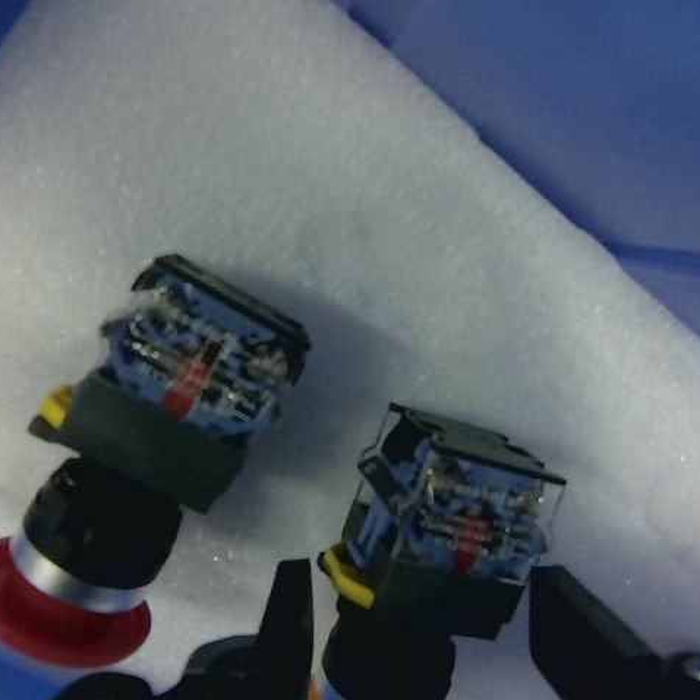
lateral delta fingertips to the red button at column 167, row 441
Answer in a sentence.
Measured sideways from the fingers, the position of the red button at column 167, row 441 is 5.1 centimetres left.

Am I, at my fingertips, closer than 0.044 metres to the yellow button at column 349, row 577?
yes

